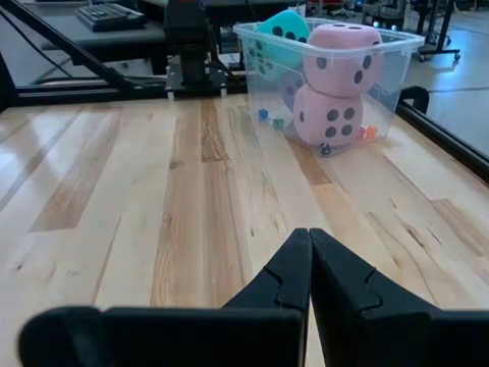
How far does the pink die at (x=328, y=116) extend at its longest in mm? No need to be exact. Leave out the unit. 100
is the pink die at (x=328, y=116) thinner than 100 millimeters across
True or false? True
